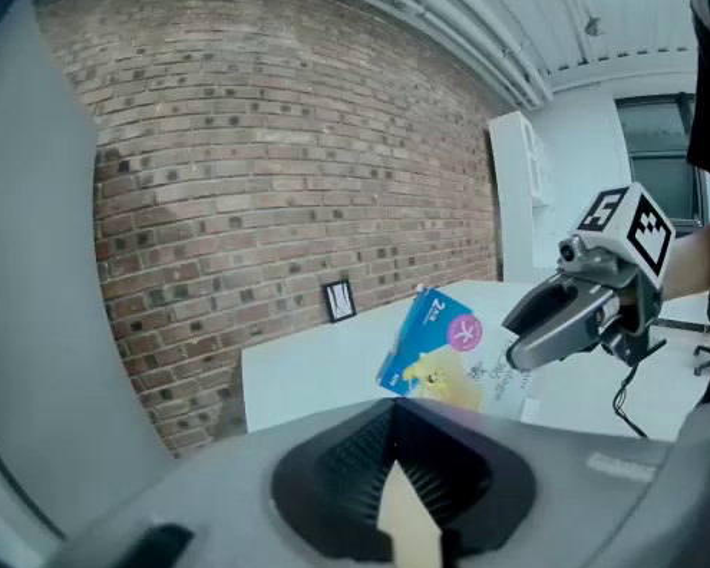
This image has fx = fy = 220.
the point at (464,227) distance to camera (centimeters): 124.3
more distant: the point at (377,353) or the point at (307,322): point at (307,322)
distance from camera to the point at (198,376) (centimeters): 61.4
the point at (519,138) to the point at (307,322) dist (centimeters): 179.0
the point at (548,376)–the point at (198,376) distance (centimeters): 96.1
